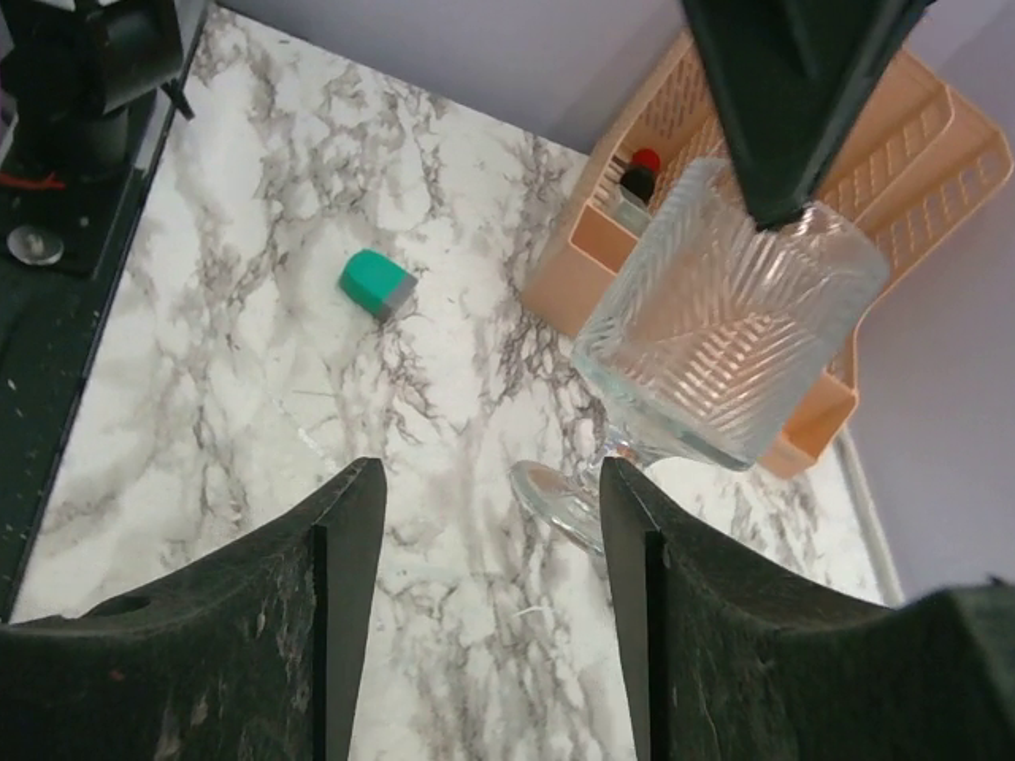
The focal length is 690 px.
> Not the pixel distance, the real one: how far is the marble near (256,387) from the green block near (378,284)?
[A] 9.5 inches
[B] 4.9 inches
[B]
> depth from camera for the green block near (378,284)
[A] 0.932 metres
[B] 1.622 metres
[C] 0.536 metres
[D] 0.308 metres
[C]
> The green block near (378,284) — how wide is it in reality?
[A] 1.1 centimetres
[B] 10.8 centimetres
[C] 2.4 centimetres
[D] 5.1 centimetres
[D]
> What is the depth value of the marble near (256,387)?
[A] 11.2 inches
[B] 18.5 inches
[B]
